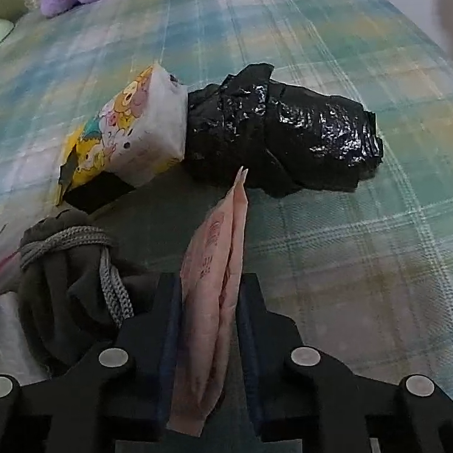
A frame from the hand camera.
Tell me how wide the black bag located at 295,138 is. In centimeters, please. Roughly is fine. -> Just about 5cm.
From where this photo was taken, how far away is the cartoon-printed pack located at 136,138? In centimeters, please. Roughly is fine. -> 14cm, roughly.
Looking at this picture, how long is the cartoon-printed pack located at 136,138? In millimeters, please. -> Around 77mm, longest side.
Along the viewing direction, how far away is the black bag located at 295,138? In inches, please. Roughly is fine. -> It's about 6in away.
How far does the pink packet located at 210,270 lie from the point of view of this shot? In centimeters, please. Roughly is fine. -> 11cm from the camera.
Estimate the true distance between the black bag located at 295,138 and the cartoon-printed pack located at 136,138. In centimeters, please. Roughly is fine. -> Estimated: 6cm.
